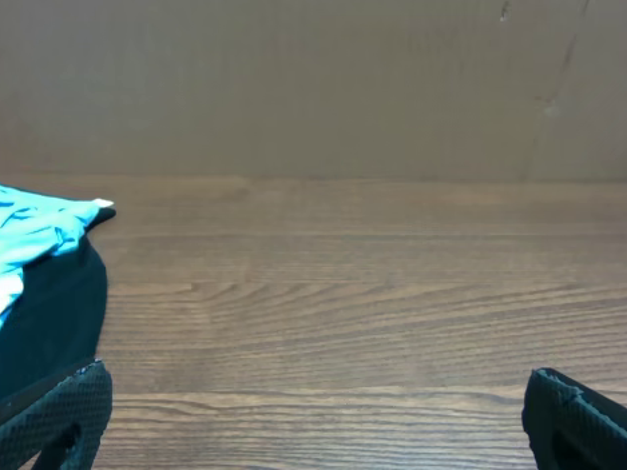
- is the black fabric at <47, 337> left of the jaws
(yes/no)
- Yes.
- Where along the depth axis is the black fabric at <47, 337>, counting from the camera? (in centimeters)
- Approx. 32.4 cm.
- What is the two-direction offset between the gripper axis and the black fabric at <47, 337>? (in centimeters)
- Left by 20.6 cm / down by 14.2 cm.
